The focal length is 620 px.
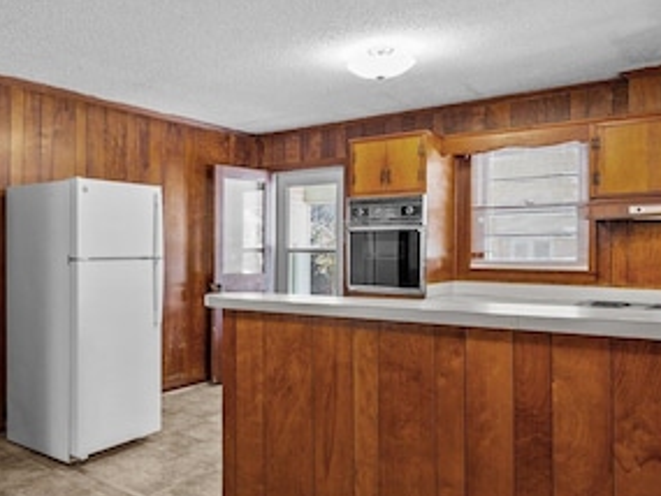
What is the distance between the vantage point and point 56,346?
11.3 feet

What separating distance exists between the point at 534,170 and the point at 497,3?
84.1 inches

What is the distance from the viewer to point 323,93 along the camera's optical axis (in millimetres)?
4808

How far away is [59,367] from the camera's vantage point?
3441 mm

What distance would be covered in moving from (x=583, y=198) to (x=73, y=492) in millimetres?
3960

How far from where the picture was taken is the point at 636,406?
6.62ft

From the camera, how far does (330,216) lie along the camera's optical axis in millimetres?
6165

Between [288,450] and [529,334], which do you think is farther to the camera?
[288,450]

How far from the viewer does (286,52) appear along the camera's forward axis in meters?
3.74

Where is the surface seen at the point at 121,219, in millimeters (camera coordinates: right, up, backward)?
(-1332, 185, -3710)

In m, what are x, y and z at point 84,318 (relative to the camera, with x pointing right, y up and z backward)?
(-1.46, -0.42, -3.42)

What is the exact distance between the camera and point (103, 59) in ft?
11.8

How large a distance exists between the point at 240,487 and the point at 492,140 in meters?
3.36

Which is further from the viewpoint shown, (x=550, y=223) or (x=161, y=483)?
(x=550, y=223)

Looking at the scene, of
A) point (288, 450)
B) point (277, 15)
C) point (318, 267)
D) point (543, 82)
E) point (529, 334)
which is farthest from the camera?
point (318, 267)

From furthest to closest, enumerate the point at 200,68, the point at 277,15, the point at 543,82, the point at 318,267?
the point at 318,267, the point at 543,82, the point at 200,68, the point at 277,15

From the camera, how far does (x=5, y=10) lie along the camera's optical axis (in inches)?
109

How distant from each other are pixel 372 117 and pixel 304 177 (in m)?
0.88

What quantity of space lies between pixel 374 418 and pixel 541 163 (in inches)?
131

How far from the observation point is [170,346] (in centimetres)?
529

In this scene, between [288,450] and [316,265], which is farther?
[316,265]

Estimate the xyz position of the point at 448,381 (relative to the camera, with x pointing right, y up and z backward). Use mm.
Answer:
(362, -449, -2237)

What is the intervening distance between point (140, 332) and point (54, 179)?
54.8 inches
